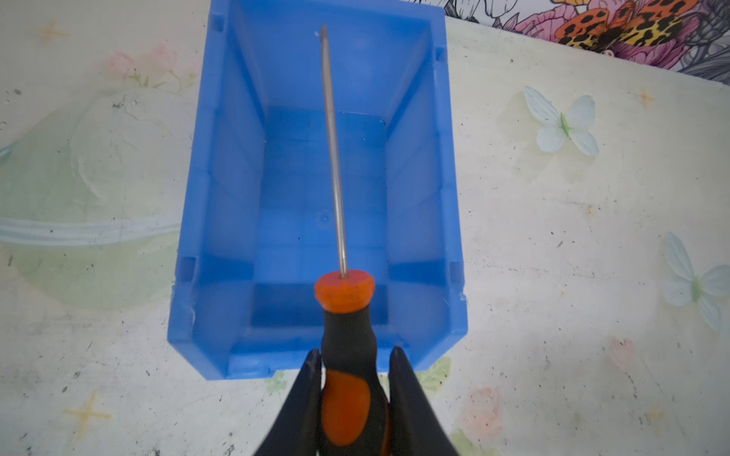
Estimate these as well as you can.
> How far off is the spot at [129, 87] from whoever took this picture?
25.1 cm
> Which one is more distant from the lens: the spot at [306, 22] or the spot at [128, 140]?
The spot at [128, 140]
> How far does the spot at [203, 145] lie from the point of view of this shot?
14.0 cm
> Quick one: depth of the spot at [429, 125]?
17.8 cm
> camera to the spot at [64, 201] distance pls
22.4 cm
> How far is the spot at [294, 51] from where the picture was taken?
20.3 cm
